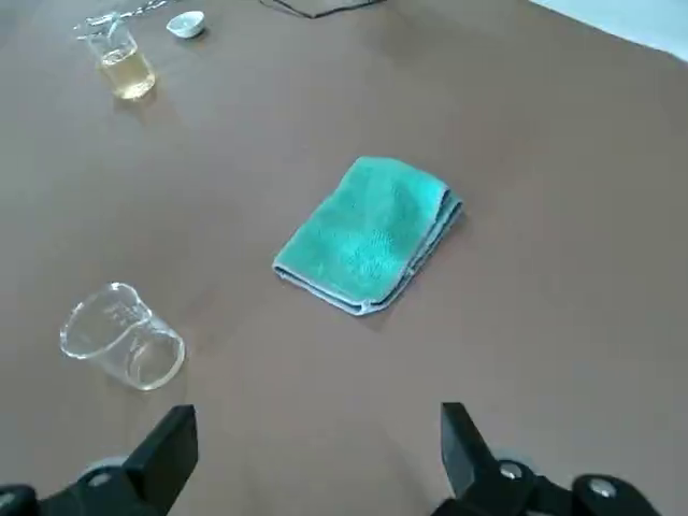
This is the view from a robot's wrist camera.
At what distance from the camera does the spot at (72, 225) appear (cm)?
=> 48.4 cm
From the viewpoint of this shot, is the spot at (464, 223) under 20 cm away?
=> no
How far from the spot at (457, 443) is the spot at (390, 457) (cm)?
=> 15.4 cm
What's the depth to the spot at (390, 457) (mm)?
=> 266 mm
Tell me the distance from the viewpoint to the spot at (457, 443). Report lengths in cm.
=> 12.9 cm
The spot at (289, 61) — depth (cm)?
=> 61.5 cm
